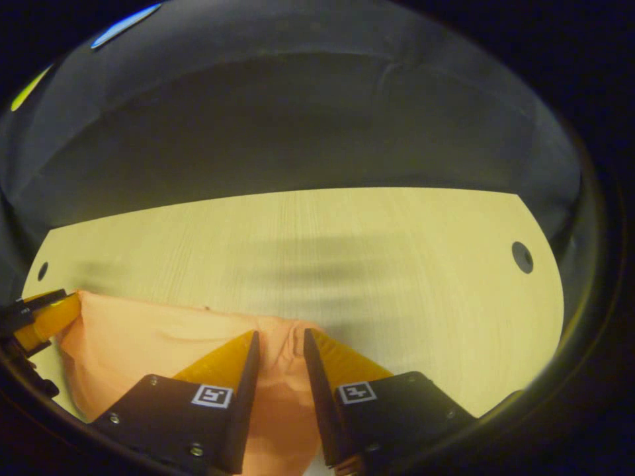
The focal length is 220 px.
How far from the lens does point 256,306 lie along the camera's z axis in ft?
0.65

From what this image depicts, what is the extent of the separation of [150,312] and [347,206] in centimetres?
29.7

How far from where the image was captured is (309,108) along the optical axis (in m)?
0.20

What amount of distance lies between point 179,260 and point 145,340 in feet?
0.42

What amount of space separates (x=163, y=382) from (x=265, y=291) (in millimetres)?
160

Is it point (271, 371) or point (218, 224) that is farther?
point (218, 224)

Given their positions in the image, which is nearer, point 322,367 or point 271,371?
point 322,367

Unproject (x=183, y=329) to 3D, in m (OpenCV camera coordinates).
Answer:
(-0.125, 0.101, 0.156)

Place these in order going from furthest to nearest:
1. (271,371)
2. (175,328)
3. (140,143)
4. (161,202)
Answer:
(161,202) > (140,143) > (175,328) > (271,371)

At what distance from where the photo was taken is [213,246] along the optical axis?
0.25 m

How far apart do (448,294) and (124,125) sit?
0.47 meters

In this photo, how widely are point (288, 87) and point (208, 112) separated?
0.10 metres

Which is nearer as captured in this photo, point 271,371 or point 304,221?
point 271,371

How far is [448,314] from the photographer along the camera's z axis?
194 mm

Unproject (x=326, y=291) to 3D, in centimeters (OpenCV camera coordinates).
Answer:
(1.1, 6.2, 21.5)

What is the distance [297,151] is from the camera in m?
0.26

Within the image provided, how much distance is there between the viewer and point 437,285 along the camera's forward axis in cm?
21.9

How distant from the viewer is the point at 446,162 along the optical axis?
0.29 metres

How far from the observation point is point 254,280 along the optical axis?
219mm

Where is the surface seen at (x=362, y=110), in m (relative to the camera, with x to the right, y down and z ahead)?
(0.064, -0.176, 0.213)

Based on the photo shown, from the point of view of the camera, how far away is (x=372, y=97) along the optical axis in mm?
197

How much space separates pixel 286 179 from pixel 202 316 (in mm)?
230

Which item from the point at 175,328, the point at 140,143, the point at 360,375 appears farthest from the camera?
the point at 140,143
